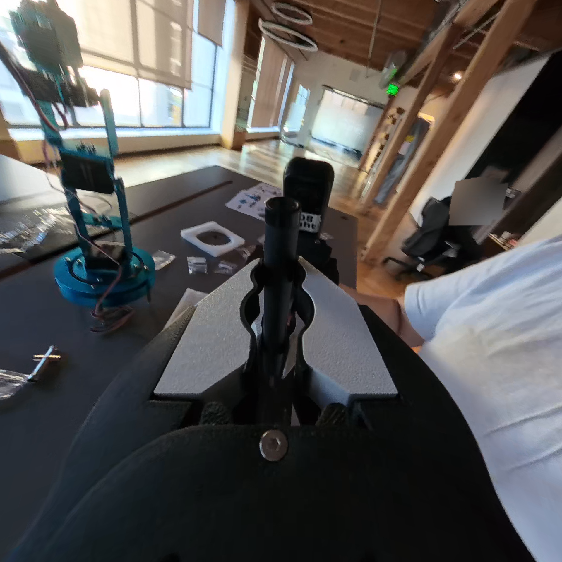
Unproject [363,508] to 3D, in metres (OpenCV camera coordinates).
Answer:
(0.015, 0.040, 0.042)

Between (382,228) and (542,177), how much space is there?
142.14 inches

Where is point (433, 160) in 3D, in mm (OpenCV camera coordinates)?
(1566, -1233, 2414)

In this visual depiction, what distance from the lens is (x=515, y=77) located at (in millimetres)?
3937

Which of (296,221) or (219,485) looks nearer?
(219,485)

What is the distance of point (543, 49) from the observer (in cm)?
340.6

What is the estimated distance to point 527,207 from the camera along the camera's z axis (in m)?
4.298

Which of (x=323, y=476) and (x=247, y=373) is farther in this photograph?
(x=247, y=373)

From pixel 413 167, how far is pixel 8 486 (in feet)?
10.583

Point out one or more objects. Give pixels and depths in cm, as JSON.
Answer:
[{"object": "electric screwdriver", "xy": [278, 264], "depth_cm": 12.2}, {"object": "blue robot arm kit", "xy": [97, 243], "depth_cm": 33.4}, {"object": "bolt", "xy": [43, 363], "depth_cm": 28.6}, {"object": "dark table", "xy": [182, 207], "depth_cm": 72.3}, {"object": "white foam block", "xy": [212, 240], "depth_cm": 62.4}]

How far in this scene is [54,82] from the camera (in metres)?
0.197

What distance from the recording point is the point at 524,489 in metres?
0.181

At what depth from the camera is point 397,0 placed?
417.2 centimetres

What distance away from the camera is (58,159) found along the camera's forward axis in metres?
0.252

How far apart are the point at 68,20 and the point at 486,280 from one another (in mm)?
466

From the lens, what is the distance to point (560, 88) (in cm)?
347.3

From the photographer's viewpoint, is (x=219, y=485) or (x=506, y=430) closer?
(x=219, y=485)

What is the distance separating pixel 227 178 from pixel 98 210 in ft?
1.918
